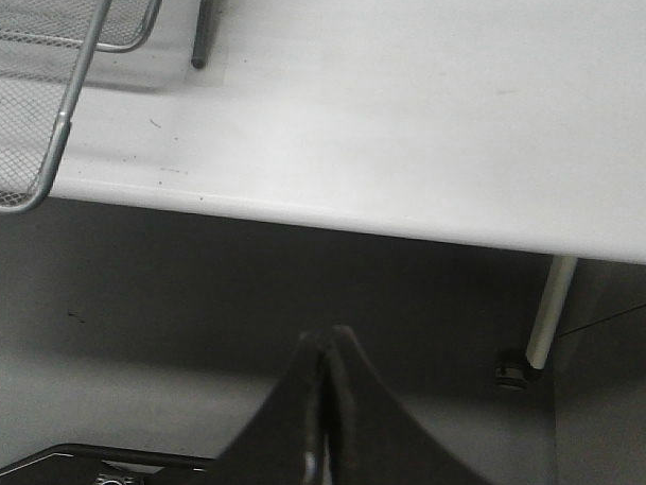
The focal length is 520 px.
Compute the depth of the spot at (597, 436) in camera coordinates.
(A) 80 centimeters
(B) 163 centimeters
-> A
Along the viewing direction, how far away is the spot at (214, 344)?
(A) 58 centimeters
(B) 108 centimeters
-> B
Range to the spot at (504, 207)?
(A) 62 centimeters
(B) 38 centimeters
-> B
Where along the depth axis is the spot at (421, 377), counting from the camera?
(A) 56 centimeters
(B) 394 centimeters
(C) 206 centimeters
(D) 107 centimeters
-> D
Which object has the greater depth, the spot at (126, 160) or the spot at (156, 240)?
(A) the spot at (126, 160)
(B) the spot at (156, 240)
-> B
